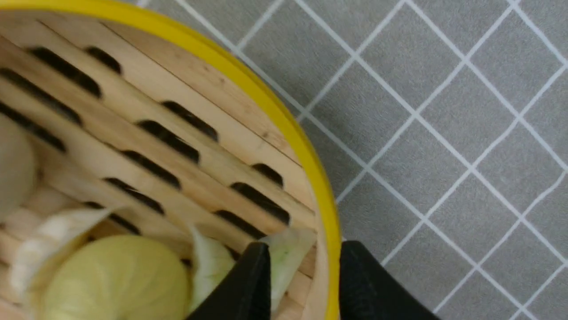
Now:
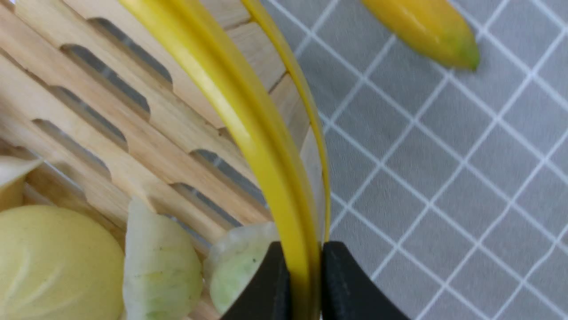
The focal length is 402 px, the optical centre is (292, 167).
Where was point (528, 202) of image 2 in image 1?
[530, 131]
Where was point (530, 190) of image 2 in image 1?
[534, 116]
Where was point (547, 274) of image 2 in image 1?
[540, 223]
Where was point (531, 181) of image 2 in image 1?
[538, 103]
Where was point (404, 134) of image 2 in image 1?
[385, 21]
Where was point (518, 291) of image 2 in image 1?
[502, 243]
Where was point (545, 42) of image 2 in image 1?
out of view
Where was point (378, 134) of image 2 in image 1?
[348, 19]
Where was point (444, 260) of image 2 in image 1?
[419, 200]
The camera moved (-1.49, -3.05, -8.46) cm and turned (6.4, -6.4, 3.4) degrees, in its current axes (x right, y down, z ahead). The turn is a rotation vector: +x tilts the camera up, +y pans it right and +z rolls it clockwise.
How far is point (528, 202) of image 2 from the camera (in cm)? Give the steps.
Match in image 1: (530, 131)
Lens distortion: small
Without the rotation = (530, 131) rotated by (-6.4, 6.4, -3.4) degrees = (592, 159)
Parallax in x = 592 - 528 = 64 px
Pixels from centre = 592 - 292 = 300 px
Depth = (focal length * move right - pixels from centre * move ahead) / parallax = (402 * (-1.49) - 300 * (-8.46)) / 64 = (-598.98 - (-2538)) / 64 = 1939.02 / 64 = 30.3 cm
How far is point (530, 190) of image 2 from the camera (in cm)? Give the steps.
Match in image 1: (534, 116)
Lens distortion: small
Without the rotation = (534, 116) rotated by (-6.4, 6.4, -3.4) degrees = (594, 142)
Parallax in x = 594 - 530 = 64 px
Pixels from centre = 594 - 292 = 302 px
Depth = (focal length * move right - pixels from centre * move ahead) / parallax = (402 * (-1.49) - 302 * (-8.46)) / 64 = (-598.98 - (-2554.92)) / 64 = 1955.94 / 64 = 30.6 cm
